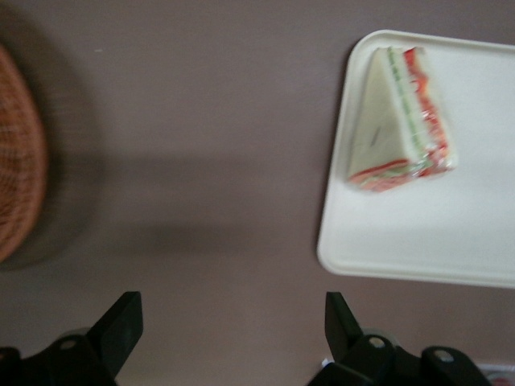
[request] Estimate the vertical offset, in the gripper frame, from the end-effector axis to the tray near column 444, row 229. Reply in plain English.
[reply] Go 2.1 cm down.
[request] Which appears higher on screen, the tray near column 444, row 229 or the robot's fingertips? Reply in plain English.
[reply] In the picture, the tray near column 444, row 229 appears higher than the robot's fingertips.
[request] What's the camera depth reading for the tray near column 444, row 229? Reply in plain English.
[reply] Around 37.0 cm.
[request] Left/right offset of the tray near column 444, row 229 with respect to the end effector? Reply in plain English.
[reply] Close to 23.4 cm to the right.
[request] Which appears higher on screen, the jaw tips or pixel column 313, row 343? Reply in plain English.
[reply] The jaw tips are higher in the image.
